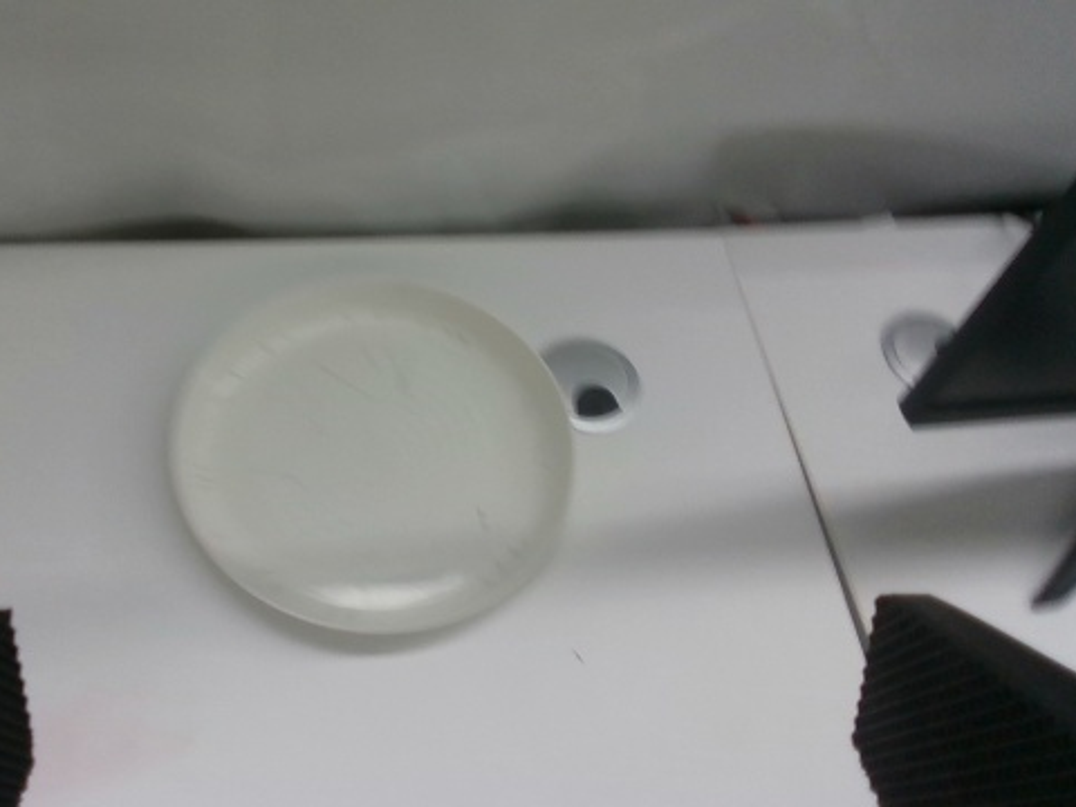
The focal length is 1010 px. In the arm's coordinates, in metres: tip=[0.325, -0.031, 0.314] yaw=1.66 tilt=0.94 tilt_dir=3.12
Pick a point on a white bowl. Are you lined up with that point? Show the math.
White bowl: pixel (370, 456)
Going straight down, the gripper lands: below the image
Gap right in the image ≈ 0.018 m
Gap up in the image ≈ 0.202 m
Image right, in the arm's axes = (cos(yaw), sin(yaw)) = (cos(1.66), sin(1.66)) = (-0.089, 0.996)
Image up, in the arm's axes = (-sin(yaw), cos(yaw)) = (-0.996, -0.089)
Move = gap right × image right + gap up × image up = 0.018 × (-0.089, 0.996) + 0.202 × (-0.996, -0.089) = (-0.203, 0.000) m
Target = tip + move = (0.325, -0.031) + (-0.203, 0.000) = (0.122, -0.031) m
Length of the move = √((-0.203)² + 0.000²) = 0.203 m
Lined up (within 0.02 m)? 0.203 ≥ 0.02, so no
